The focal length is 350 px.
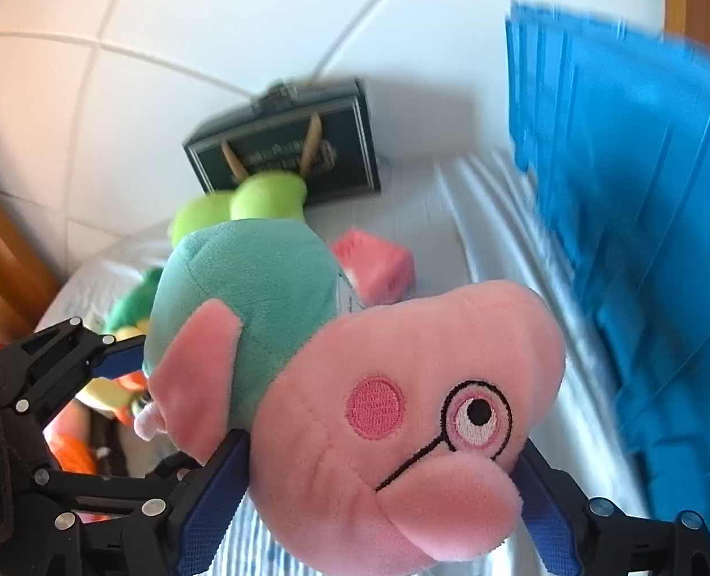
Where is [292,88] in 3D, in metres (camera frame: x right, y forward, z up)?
(-0.106, 0.503, 0.329)

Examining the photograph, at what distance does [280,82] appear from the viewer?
512mm

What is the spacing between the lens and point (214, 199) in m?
0.45

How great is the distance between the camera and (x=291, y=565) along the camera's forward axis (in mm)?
230

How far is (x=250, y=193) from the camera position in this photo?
42.5 cm

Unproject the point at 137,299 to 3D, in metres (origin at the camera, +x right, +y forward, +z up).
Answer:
(-0.250, 0.348, -0.005)

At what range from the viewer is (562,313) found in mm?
301

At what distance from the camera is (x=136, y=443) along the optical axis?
306 millimetres

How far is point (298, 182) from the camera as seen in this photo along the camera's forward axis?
47.5cm

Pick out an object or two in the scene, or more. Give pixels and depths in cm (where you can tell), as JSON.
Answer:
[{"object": "pink tissue pack", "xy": [380, 268], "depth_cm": 34.9}, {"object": "blue plastic crate", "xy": [698, 268]}]

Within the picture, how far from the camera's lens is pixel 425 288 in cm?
38.0
